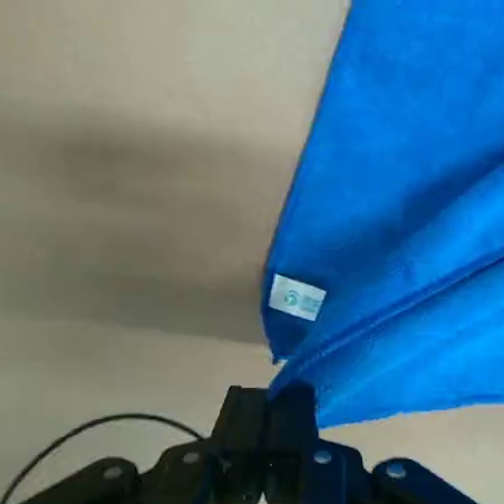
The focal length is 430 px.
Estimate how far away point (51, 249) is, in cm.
23.9
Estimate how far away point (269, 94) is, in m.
0.223
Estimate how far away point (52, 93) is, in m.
0.207
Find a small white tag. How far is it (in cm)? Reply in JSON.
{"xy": [293, 298], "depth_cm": 26.8}
